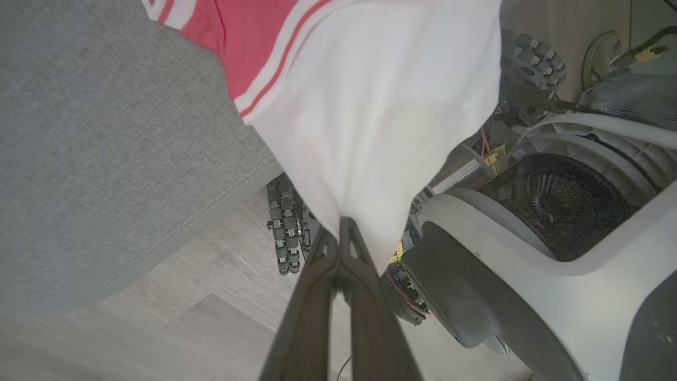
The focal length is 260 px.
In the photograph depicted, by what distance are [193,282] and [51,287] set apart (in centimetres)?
45.3

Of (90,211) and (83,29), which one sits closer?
(83,29)

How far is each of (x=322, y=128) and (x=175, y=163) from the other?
14.6 cm

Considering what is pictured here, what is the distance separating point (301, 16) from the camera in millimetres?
113

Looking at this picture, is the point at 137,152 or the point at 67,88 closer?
the point at 67,88

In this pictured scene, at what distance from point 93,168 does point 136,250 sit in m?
0.084

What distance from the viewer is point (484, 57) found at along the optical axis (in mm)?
106

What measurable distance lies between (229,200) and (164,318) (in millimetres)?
641

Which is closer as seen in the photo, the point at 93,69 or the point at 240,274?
the point at 93,69

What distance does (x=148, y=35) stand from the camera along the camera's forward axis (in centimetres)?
14.4

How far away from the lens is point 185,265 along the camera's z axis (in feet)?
1.985

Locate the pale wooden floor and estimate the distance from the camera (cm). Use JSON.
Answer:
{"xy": [175, 318], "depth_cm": 66.9}

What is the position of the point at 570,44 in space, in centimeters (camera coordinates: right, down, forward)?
(59.7, -40.5, 62.8)

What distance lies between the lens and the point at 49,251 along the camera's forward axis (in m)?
0.191

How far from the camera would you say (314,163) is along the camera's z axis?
0.331ft

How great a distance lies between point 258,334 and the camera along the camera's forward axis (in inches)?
30.67

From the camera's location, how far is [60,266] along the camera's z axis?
20.2 centimetres

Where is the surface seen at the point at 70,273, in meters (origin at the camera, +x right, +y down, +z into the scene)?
(-0.229, 0.061, 0.209)
